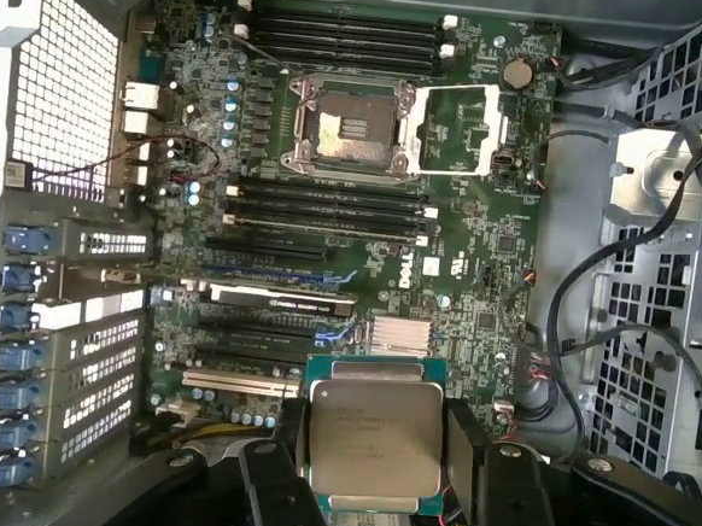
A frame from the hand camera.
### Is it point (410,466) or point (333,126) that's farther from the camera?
My answer is point (333,126).

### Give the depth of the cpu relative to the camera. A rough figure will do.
Around 15 cm.

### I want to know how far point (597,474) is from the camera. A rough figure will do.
10 cm from the camera.

